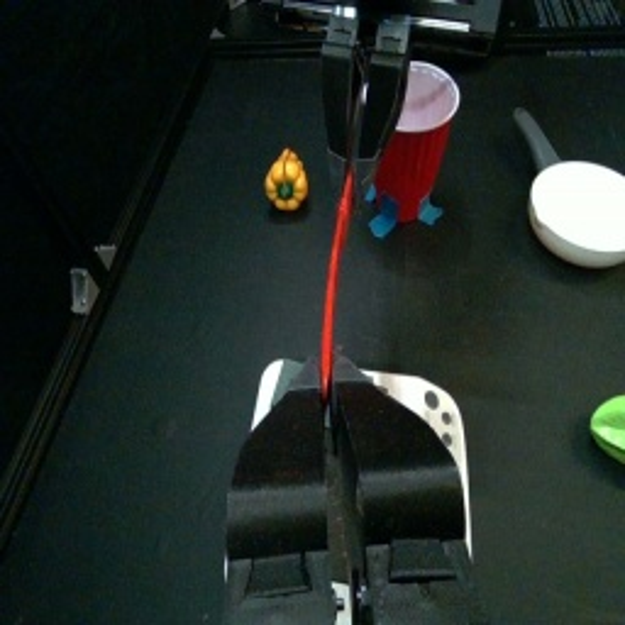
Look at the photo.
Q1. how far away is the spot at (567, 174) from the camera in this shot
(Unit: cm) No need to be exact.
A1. 45 cm

